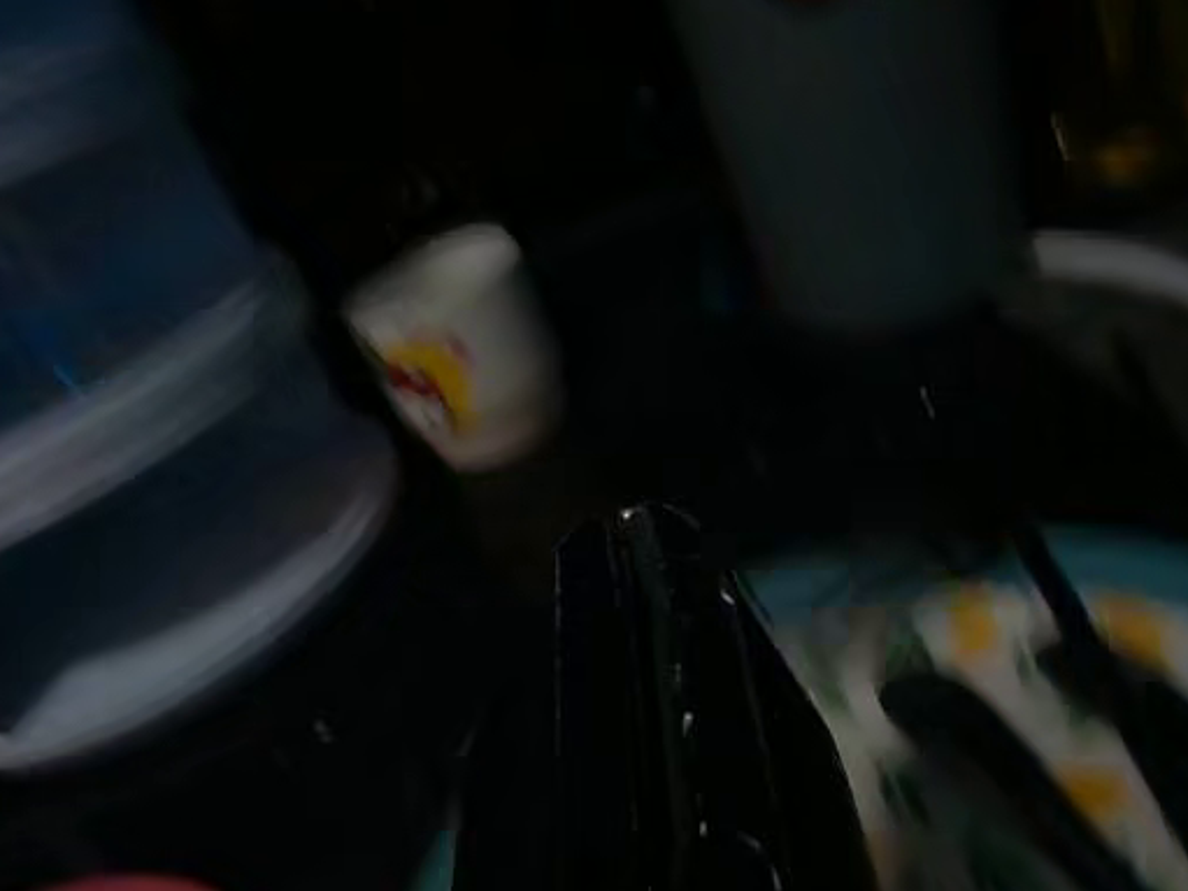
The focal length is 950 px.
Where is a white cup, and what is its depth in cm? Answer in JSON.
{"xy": [449, 326], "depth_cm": 40.3}
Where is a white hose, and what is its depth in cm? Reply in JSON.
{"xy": [1096, 259], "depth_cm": 39.7}
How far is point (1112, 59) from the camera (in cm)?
41.1
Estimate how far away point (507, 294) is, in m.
0.41
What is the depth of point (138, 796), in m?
0.33
